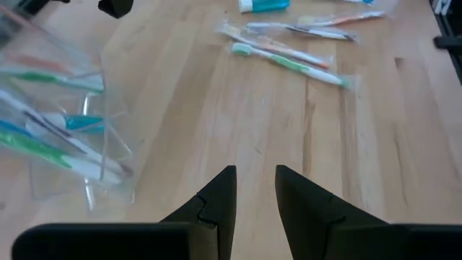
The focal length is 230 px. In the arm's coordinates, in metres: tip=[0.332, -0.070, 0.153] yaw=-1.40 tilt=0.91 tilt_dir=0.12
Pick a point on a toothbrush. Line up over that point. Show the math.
Toothbrush: pixel (242, 49)
Spot straight below the gripper: (234, 231)
Gap right in the image ≈ 0.014 m
Gap up in the image ≈ 0.269 m
Image right, in the arm's axes = (cos(yaw), sin(yaw)) = (cos(-1.40), sin(-1.40)) = (0.170, -0.985)
Image up, in the arm's axes = (-sin(yaw), cos(yaw)) = (0.985, 0.170)
Move = gap right × image right + gap up × image up = 0.014 × (0.170, -0.985) + 0.269 × (0.985, 0.170) = (0.267, 0.032) m
Target = tip + move = (0.332, -0.070) + (0.267, 0.032) = (0.599, -0.038) m
Length of the move = √(0.267² + 0.032²) = 0.269 m
Lined up before moving (within 0.02 m)? 0.269 ≥ 0.02, so no
